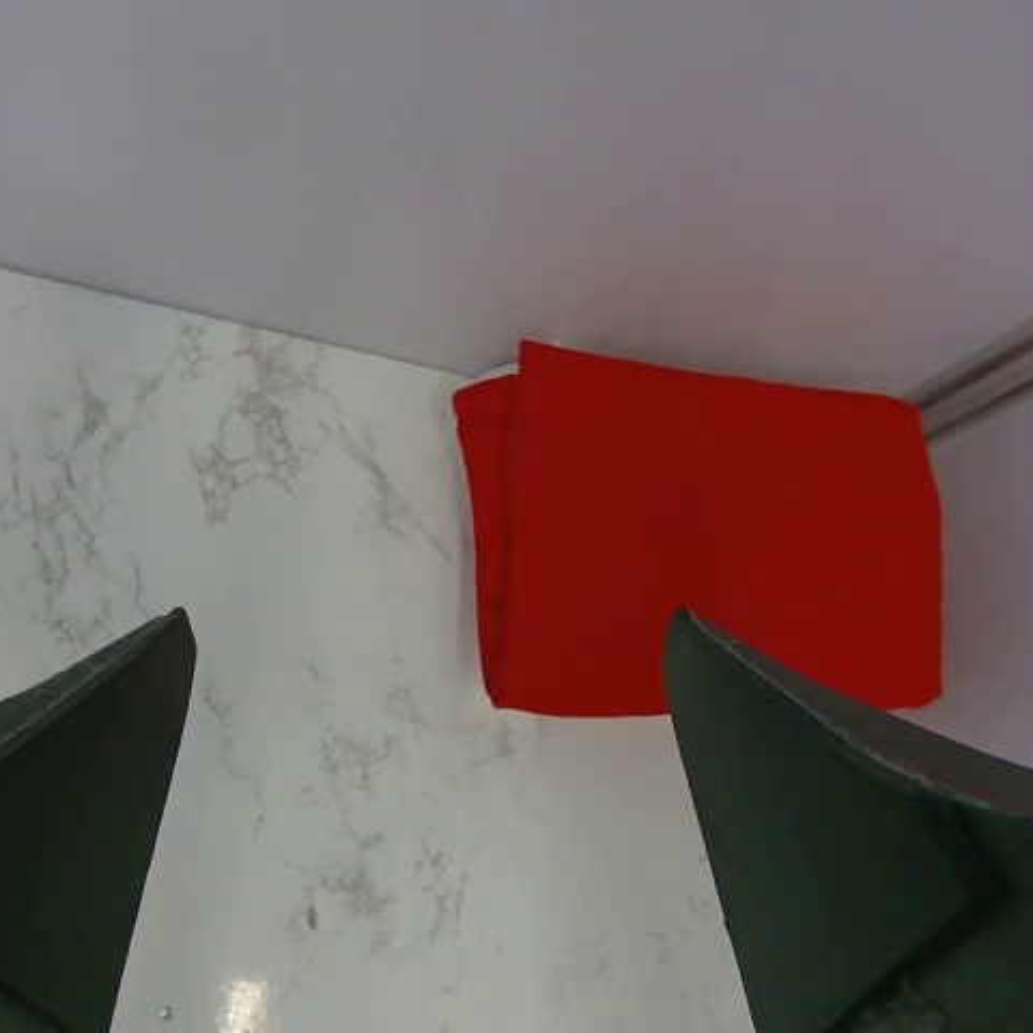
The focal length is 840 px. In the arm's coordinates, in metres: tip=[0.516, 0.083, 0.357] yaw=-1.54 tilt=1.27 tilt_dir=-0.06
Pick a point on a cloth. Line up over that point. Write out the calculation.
Cloth: pixel (642, 493)
Spot straight below the gripper: (249, 788)
Gap right in the image ≈ 0.200 m
Gap up in the image ≈ 0.158 m
Image right, in the arm's axes = (cos(yaw), sin(yaw)) = (cos(-1.54), sin(-1.54)) = (0.031, -1.000)
Image up, in the arm's axes = (-sin(yaw), cos(yaw)) = (1.000, 0.031)
Move = gap right × image right + gap up × image up = 0.200 × (0.031, -1.000) + 0.158 × (1.000, 0.031) = (0.164, -0.195) m
Goal = tip + move = (0.516, 0.083) + (0.164, -0.195) = (0.680, -0.112) m
Distance to move = √(0.164² + (-0.195)²) = 0.255 m
Lined up before moving (within 0.02 m)? 0.255 ≥ 0.02, so no
